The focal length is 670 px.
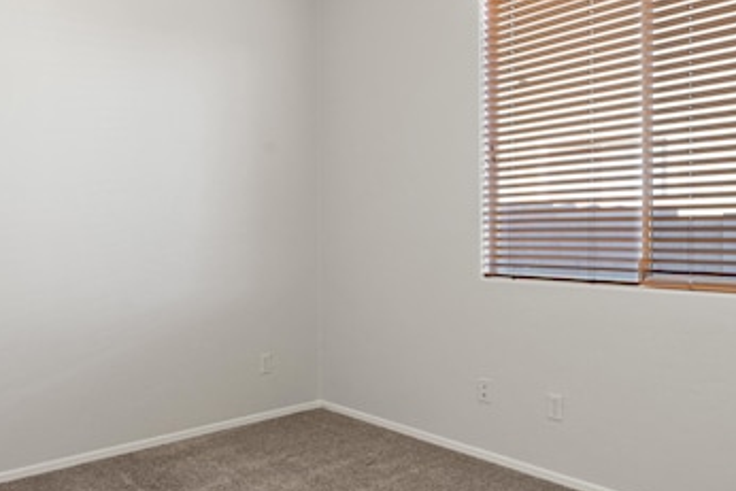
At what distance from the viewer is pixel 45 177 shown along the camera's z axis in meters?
2.87

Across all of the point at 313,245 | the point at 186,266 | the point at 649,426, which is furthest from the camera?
the point at 313,245

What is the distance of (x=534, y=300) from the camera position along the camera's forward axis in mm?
2998

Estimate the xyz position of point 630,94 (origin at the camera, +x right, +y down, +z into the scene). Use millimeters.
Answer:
(1017, -592, 2714)

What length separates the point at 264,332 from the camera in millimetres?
3786

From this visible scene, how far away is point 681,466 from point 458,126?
1.72 metres

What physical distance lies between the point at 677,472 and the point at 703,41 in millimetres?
1567

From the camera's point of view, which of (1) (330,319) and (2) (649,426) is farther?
(1) (330,319)

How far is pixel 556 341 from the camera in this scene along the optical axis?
2.93 m

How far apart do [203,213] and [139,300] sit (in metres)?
0.57

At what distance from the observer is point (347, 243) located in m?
3.87

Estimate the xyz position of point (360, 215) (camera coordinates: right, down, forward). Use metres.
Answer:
(-0.05, -0.17, 3.78)

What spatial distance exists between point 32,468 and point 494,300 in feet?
7.20

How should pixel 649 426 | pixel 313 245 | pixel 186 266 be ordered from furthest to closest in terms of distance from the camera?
pixel 313 245 → pixel 186 266 → pixel 649 426

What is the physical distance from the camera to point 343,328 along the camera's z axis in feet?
12.9

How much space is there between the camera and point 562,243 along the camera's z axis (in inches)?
117

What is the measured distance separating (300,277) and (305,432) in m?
0.91

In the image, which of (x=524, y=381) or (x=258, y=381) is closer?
(x=524, y=381)

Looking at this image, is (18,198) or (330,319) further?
(330,319)

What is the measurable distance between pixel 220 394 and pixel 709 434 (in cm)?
228

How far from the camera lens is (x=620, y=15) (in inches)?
108

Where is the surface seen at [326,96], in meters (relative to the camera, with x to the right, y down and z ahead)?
(-0.26, -0.89, 3.97)

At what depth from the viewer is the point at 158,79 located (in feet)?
10.7
